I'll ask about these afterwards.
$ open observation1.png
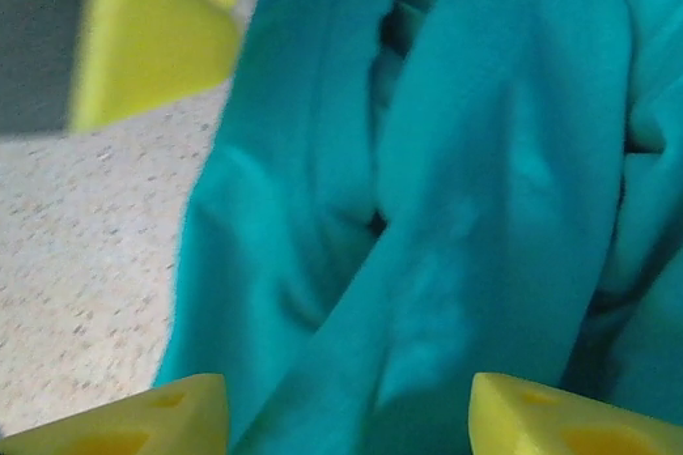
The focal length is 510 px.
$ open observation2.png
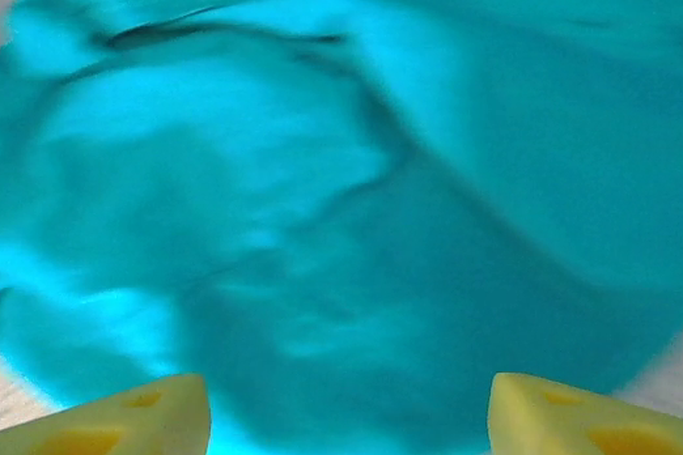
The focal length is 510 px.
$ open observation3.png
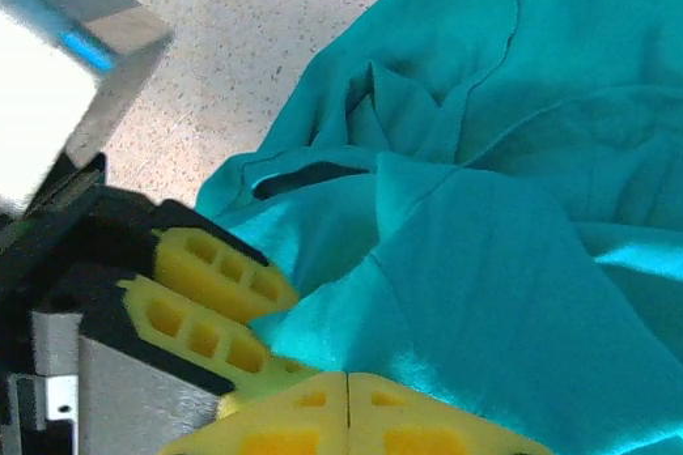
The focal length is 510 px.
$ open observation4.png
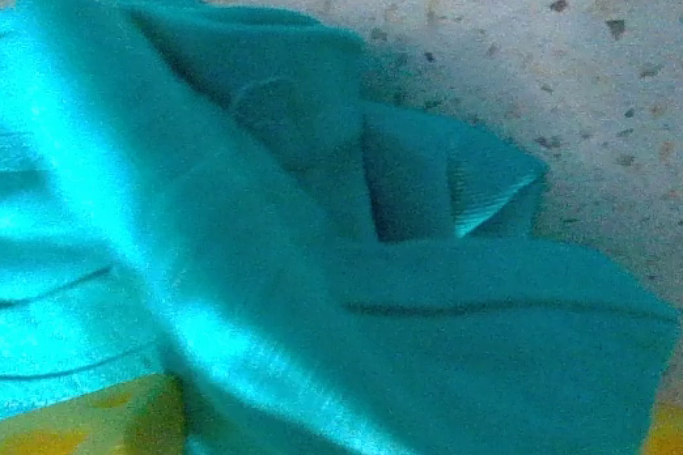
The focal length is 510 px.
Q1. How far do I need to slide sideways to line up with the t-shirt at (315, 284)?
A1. 0.5 centimeters to the left.

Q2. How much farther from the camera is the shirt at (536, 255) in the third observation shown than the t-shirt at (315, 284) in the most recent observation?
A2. 7.0 centimeters.

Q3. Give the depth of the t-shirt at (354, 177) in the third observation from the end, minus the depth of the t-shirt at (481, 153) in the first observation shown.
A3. 10.2 centimeters.

